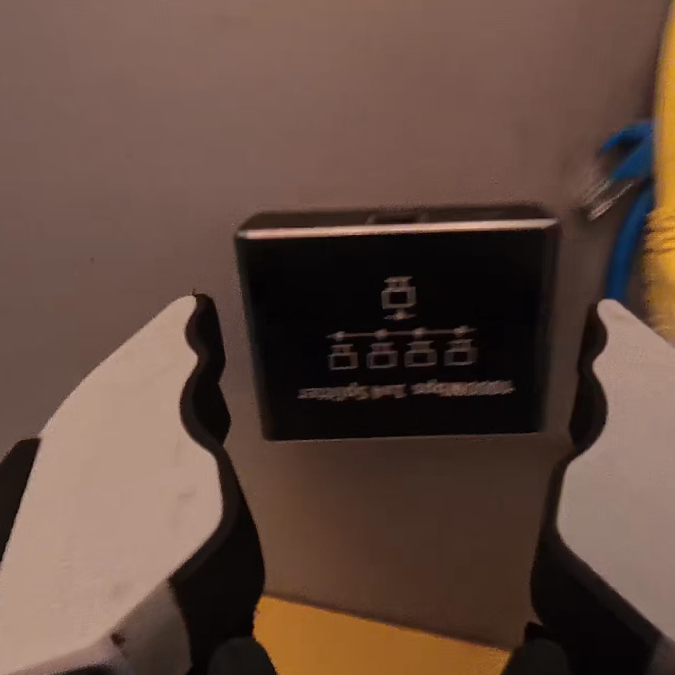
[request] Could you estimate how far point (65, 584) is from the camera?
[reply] ~0.071 m.
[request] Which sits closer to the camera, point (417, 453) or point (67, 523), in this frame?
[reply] Point (67, 523).
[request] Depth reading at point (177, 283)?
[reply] ~0.189 m.
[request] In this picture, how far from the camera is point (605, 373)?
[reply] ~0.095 m.
